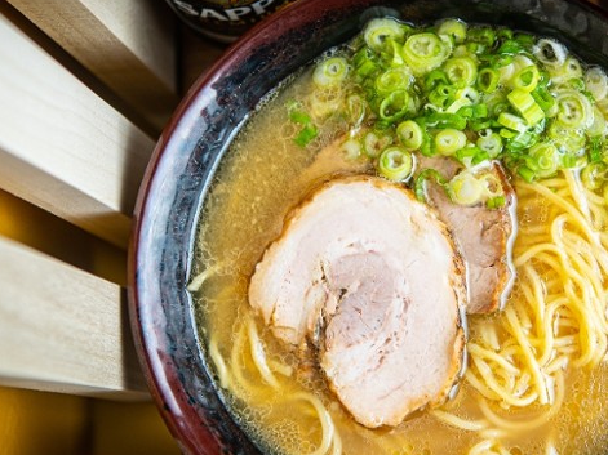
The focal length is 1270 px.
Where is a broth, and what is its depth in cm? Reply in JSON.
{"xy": [464, 428], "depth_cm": 40.8}
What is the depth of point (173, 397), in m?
0.39
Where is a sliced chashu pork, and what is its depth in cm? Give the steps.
Pixel: (368, 297)
Edges: (319, 188), (420, 407)
Apparent span = sqrt((420 - 319)^2 + (407 - 188)^2) = 241 px
Real span ≈ 7.9 cm
Distance from the camera = focal length * real span / apparent span = 1270 * 7.9 / 241 = 41.6 cm
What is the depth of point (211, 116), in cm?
41.6
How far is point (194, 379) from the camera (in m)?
0.41
